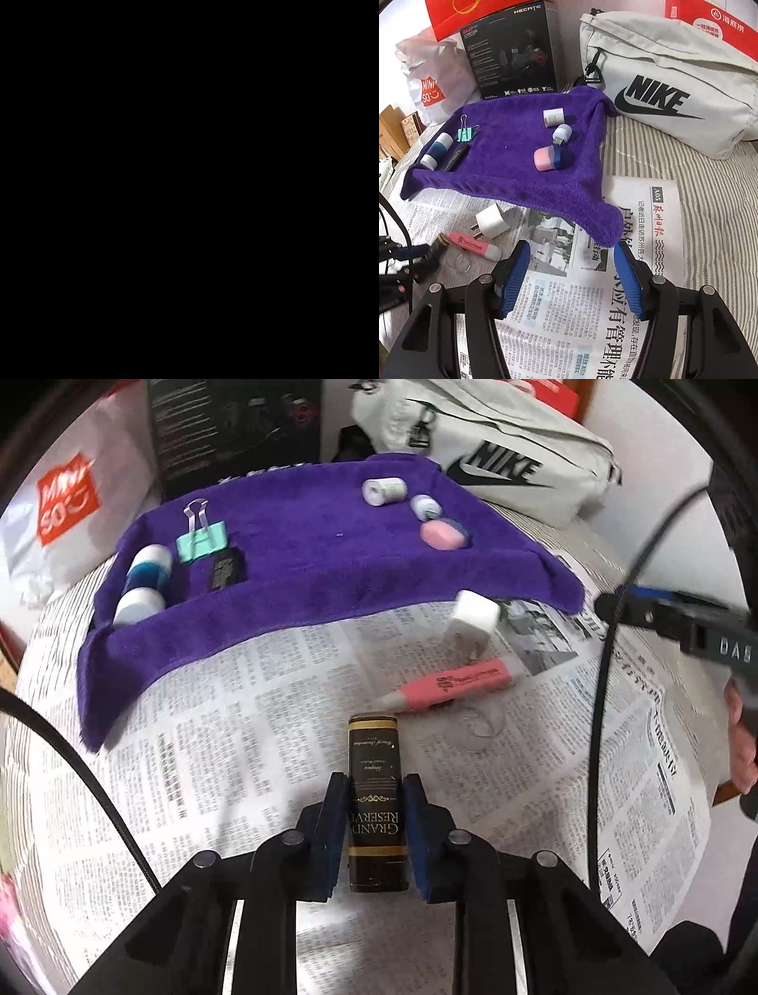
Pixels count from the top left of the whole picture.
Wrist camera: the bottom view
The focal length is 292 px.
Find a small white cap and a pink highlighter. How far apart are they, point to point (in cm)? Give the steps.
Small white cap: pixel (425, 506), depth ~ 21.5 cm
Pink highlighter: pixel (455, 682), depth ~ 14.7 cm
Gap in the image plane ~ 17.0 cm
Depth gap = 21.5 - 14.7 = 6.8 cm
Distance = sqrt(gap in the image plane**2 + depth gap**2) = sqrt(17.0**2 + 6.8**2) = 18.3 cm
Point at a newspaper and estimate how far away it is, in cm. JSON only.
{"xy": [237, 711], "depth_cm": 14.1}
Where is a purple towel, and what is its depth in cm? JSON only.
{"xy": [308, 535], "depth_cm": 20.5}
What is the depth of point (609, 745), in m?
0.145
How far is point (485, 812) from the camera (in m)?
0.127
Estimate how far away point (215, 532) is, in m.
0.182
